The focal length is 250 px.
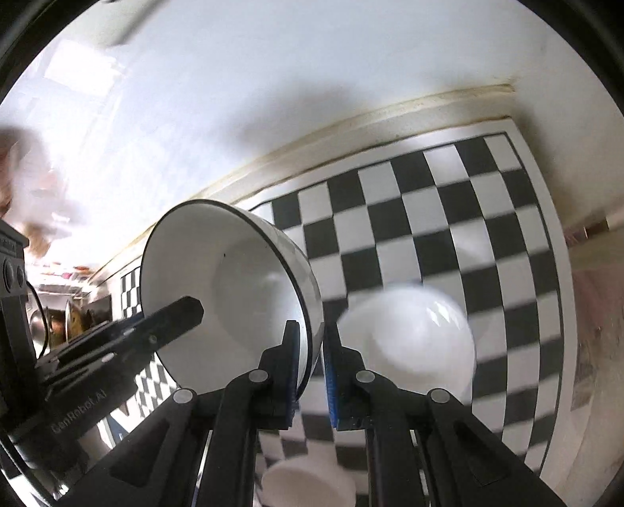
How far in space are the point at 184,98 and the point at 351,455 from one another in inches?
15.62

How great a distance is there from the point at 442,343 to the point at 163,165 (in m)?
0.35

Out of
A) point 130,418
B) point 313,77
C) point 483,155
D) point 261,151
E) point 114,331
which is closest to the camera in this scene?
point 114,331

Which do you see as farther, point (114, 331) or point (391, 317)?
point (391, 317)

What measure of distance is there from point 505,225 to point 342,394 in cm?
21.8

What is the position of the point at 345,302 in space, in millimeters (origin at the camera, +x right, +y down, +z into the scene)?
(34, 49, 241)

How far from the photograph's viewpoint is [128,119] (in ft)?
0.49

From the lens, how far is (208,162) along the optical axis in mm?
260

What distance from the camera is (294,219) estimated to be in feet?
0.93

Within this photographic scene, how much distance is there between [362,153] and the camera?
0.25 meters

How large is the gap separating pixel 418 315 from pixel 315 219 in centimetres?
14.8

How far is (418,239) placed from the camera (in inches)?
8.57

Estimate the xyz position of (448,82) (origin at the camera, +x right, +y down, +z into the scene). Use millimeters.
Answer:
(132, -167, 166)

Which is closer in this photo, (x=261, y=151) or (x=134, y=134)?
(x=134, y=134)

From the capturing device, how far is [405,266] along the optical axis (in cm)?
22.0

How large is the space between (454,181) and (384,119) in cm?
9.5

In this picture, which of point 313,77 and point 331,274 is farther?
point 331,274

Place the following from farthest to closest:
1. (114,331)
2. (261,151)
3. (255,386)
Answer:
1. (261,151)
2. (114,331)
3. (255,386)

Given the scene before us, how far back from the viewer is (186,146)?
22.0 cm

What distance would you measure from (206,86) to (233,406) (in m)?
0.21

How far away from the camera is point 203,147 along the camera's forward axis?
0.23 m

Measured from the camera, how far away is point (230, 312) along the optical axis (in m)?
0.15

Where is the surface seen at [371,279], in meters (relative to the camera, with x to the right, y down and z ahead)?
(0.058, 0.025, 0.233)
